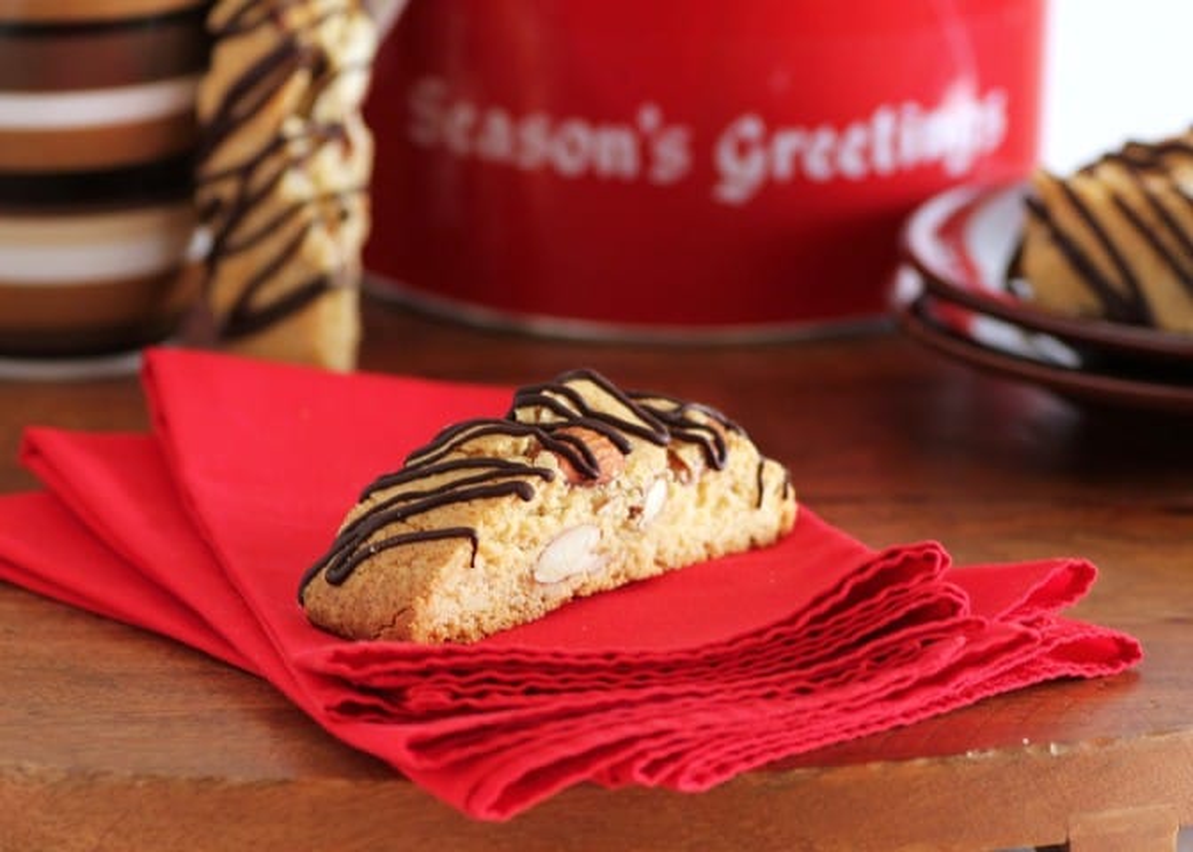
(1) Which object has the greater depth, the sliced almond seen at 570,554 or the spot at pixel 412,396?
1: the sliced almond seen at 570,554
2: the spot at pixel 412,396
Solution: 2: the spot at pixel 412,396
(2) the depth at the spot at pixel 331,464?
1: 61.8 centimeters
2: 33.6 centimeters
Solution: 1: 61.8 centimeters
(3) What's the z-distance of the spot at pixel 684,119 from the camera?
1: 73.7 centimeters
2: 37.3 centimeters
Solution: 1: 73.7 centimeters
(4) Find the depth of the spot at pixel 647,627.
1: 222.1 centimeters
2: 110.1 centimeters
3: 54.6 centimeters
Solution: 3: 54.6 centimeters
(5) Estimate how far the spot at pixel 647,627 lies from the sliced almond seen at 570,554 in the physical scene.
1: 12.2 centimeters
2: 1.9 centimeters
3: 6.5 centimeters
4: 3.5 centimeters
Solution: 2: 1.9 centimeters
